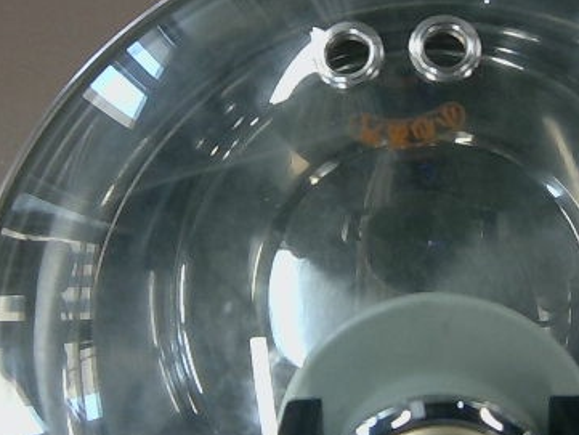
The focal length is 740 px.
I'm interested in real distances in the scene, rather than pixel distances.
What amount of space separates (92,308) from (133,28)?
0.09m

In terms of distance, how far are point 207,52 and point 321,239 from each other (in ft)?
0.30

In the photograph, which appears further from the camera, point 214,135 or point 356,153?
point 356,153

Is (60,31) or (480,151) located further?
(60,31)

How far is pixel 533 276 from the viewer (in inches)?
10.59

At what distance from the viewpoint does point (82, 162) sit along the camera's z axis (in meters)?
0.21

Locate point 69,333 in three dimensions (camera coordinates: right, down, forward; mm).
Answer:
(-62, 33, 226)

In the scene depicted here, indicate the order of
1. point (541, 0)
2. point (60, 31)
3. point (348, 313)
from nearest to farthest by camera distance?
point (541, 0)
point (348, 313)
point (60, 31)

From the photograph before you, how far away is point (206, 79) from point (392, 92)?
0.06 meters

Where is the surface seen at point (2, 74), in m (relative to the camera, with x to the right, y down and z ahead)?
(-0.125, -0.063, 0.340)

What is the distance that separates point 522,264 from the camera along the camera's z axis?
0.27 meters

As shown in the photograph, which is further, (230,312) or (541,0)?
(230,312)

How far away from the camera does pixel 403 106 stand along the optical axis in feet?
0.81

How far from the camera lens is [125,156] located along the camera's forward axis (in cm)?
21.7

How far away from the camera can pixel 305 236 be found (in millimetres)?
271

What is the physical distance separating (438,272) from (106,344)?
11.9cm

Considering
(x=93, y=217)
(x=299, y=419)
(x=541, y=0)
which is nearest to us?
(x=299, y=419)

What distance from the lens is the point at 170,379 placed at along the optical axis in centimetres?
25.8

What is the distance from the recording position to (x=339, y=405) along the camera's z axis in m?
0.15

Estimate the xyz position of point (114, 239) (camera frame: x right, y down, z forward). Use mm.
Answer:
(-51, 6, 231)

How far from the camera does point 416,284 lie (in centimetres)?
27.9

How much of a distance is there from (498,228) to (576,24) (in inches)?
3.59

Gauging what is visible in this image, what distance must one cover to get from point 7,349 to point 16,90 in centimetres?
16.3
